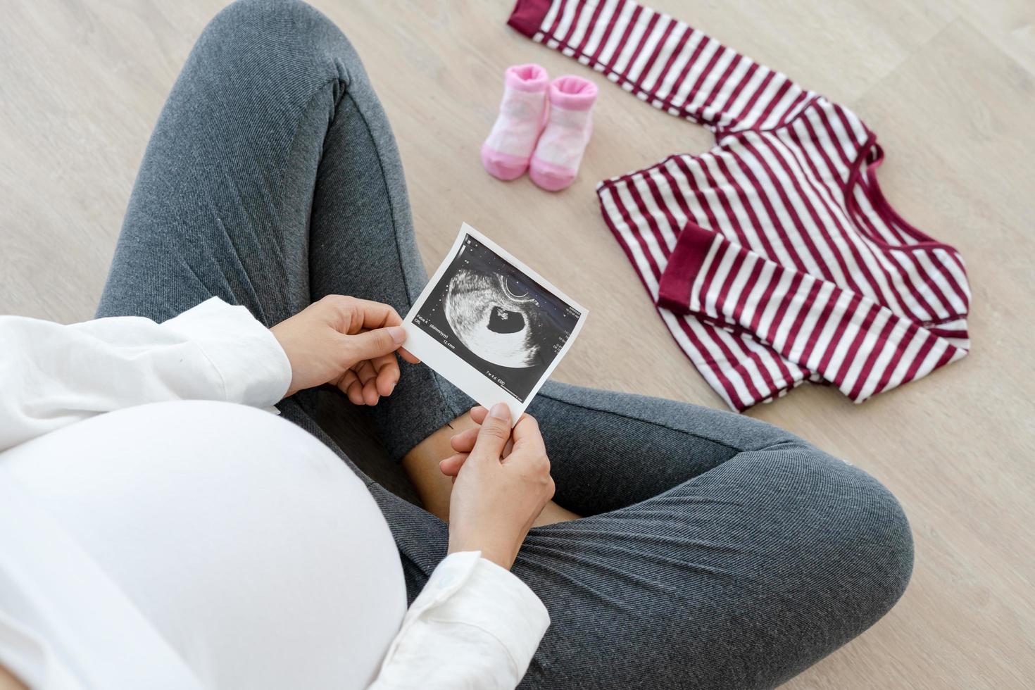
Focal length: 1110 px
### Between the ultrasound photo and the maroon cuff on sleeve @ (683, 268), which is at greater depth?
the maroon cuff on sleeve

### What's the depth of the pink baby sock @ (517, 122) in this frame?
99 centimeters

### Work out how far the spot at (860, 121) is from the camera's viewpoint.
103 centimeters

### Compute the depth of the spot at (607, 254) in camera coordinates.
101 centimeters

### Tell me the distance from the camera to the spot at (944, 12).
108 centimeters

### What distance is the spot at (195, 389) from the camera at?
62 centimeters

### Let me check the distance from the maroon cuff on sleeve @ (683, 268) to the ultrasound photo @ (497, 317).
27 centimeters

